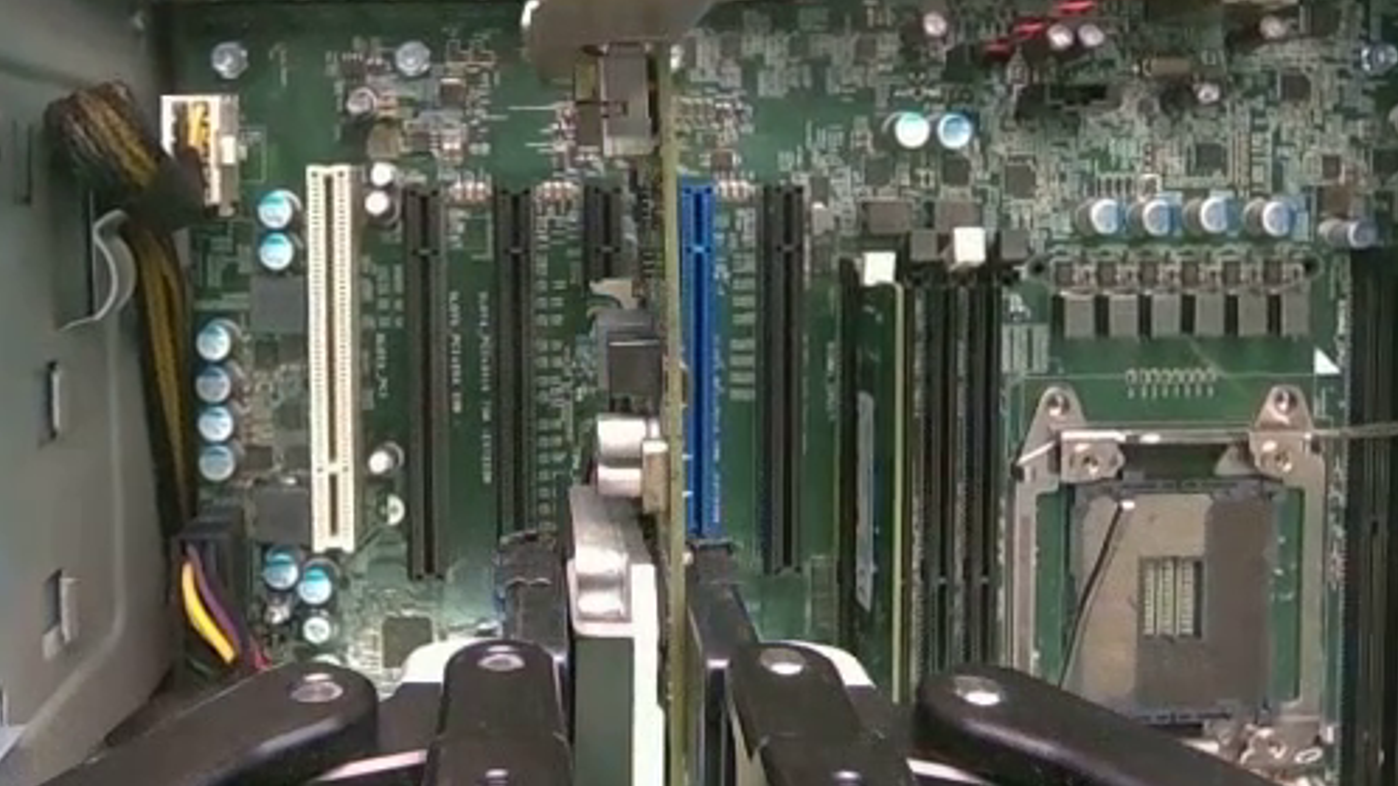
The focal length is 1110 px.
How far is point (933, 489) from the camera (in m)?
0.258
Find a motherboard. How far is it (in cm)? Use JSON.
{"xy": [501, 119], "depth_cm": 25.5}
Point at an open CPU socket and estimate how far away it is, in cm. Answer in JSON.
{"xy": [1172, 571], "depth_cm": 26.2}
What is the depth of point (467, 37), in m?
0.254
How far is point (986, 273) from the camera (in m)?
0.249
